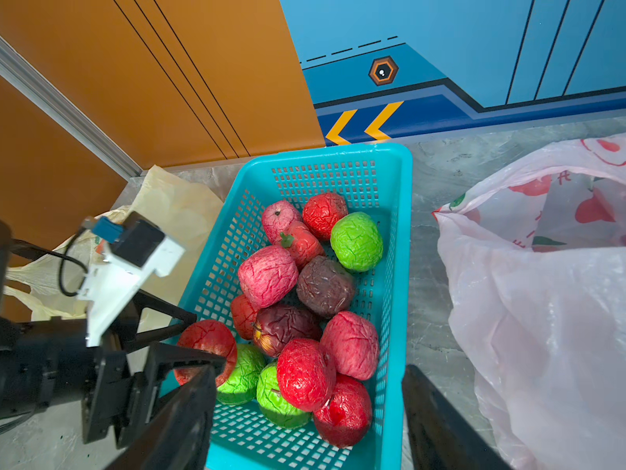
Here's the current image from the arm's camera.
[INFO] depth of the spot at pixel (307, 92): 0.50 m
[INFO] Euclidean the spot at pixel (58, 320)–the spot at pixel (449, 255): 0.32 m
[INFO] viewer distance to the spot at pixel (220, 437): 0.25 m
